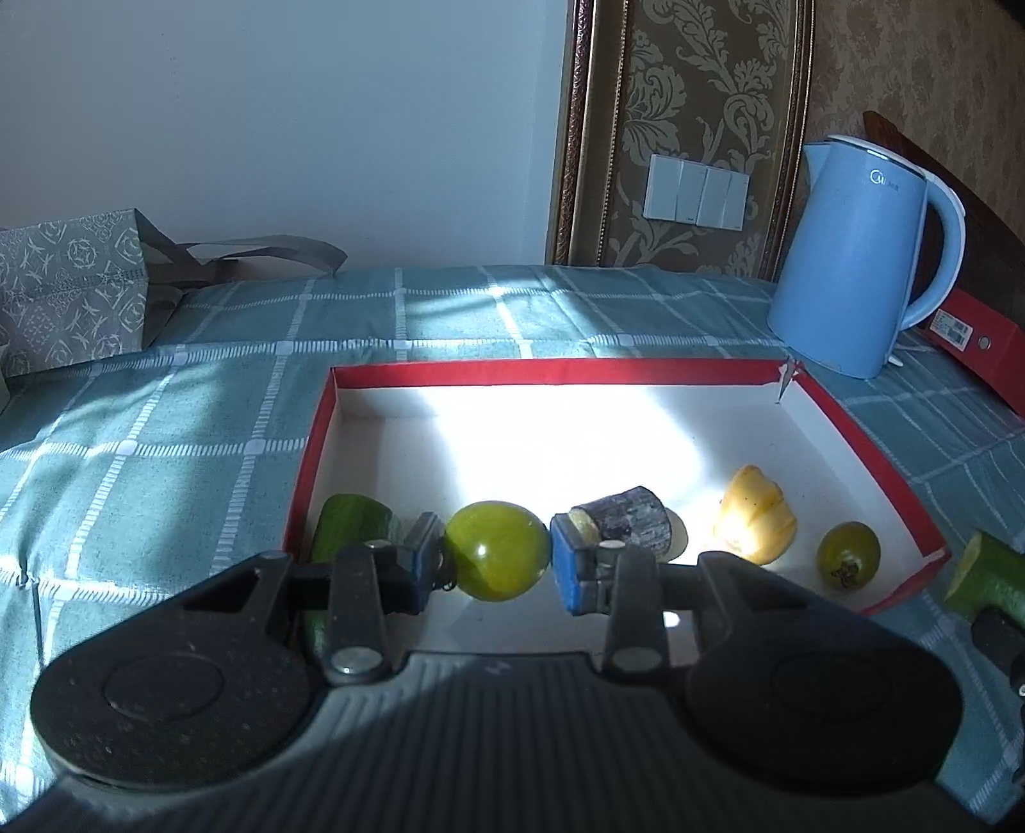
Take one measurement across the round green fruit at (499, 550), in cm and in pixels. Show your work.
Real size ≈ 3.0 cm
Opposite edges: (484, 501), (515, 598)
Size in the image = √((515 − 484)² + (598 − 501)²) = 102 px
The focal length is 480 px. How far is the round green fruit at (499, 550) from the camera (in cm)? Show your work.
Depth = focal length × real size ÷ size in the image = 480 × 3.0 ÷ 102 = 14.1 cm
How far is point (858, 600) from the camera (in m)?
0.173
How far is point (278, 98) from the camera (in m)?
0.446
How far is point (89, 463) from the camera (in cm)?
20.9
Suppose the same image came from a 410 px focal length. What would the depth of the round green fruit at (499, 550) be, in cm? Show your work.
Depth = focal length × real size ÷ size in the image = 410 × 3.0 ÷ 102 = 12.1 cm
